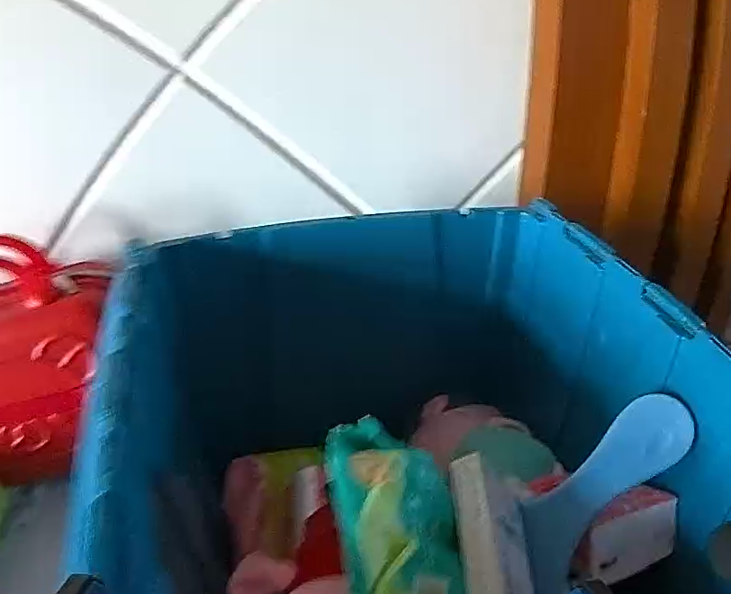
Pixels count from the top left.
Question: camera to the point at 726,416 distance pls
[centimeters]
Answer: 30.5 centimeters

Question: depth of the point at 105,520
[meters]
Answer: 0.190 meters

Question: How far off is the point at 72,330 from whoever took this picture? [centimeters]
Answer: 49.5 centimeters

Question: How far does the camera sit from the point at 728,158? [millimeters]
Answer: 640 millimeters

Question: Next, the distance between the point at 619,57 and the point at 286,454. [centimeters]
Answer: 60.5 centimeters

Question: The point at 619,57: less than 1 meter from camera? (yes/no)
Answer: yes

